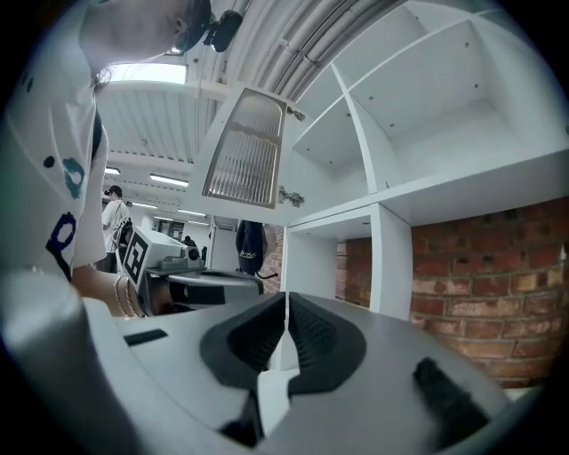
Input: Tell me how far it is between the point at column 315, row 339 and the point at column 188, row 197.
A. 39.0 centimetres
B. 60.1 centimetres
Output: A.
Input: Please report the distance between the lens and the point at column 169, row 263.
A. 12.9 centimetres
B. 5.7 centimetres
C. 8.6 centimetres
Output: A.
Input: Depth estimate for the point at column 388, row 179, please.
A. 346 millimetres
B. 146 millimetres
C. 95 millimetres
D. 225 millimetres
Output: D.
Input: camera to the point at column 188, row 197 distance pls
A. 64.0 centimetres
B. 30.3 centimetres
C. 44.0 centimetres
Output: B.
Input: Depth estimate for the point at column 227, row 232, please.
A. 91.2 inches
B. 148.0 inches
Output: A.
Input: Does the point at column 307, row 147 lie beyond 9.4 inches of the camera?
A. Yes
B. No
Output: A.
